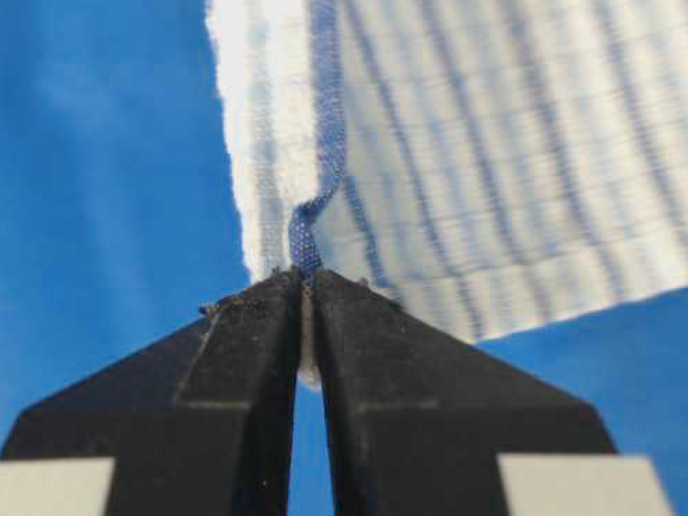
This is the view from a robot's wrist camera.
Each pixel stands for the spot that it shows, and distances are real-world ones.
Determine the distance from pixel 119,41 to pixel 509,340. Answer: 15.3 centimetres.
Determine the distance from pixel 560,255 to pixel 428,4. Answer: 8.8 centimetres.
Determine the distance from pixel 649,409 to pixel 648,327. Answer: 2.5 centimetres.
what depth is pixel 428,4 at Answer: 28.0 centimetres.
